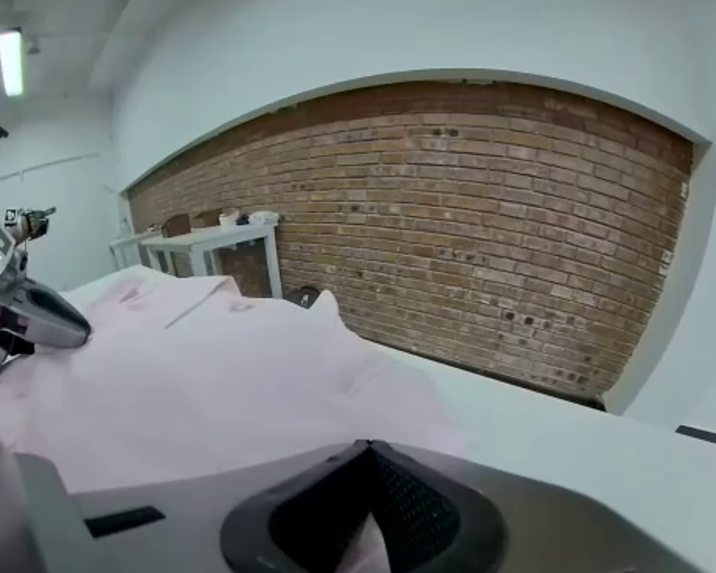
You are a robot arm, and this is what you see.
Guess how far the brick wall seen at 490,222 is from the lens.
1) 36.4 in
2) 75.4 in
1) 36.4 in
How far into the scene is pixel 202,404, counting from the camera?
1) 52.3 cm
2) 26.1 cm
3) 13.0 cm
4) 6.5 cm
3) 13.0 cm
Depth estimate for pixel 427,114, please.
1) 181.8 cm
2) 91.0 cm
2) 91.0 cm
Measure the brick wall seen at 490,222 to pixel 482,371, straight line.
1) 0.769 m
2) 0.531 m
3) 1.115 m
1) 0.769 m
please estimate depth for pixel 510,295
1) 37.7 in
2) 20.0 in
1) 37.7 in
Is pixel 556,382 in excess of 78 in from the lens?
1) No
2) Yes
1) No
